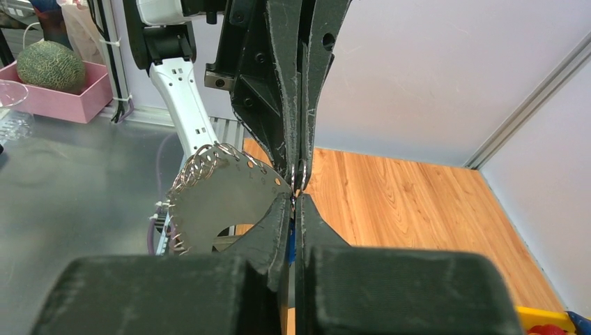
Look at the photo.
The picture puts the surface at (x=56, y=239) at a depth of 0.492 m.
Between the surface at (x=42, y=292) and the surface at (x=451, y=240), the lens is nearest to the surface at (x=42, y=292).
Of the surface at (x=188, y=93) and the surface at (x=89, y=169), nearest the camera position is the surface at (x=188, y=93).
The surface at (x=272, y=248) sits 0.082 m from the camera.
